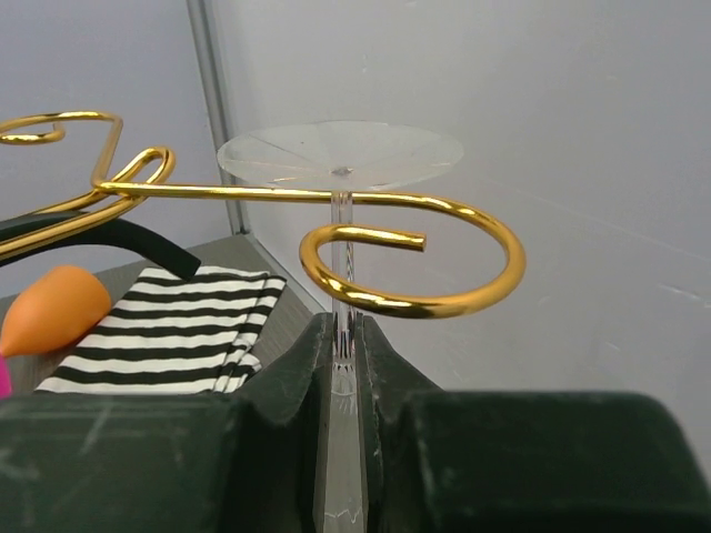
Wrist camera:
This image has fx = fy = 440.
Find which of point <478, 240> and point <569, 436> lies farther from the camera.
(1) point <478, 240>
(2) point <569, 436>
(1) point <478, 240>
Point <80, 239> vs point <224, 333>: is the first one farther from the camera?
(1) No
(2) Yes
(1) No
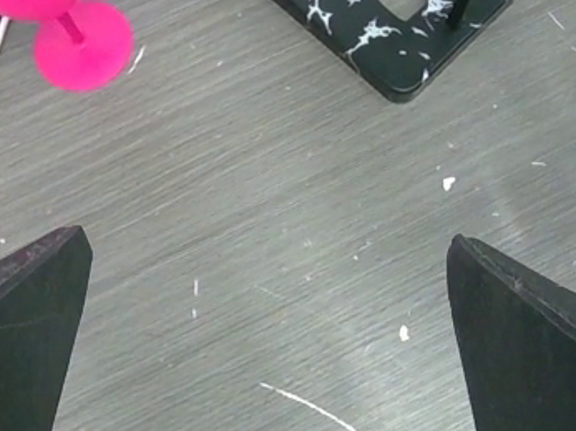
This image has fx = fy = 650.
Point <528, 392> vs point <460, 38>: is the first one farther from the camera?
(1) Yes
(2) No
(2) No
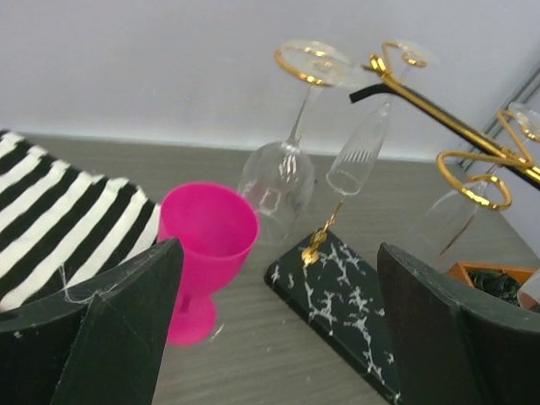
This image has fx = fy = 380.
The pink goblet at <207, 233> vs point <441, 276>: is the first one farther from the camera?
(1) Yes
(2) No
(1) Yes
